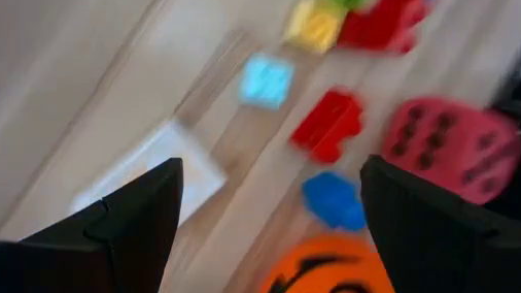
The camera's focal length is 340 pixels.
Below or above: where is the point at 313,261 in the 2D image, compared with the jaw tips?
Below.

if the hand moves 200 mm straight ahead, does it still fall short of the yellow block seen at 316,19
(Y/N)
N.

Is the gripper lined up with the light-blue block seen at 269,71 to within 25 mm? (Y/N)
Y.

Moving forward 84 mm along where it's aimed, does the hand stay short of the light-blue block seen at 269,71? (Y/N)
Y.

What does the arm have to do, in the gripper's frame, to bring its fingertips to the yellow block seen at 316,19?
Right 48 mm, up 34 mm and forward 171 mm.

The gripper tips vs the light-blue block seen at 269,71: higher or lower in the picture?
Lower.

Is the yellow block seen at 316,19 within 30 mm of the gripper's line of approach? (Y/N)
N.

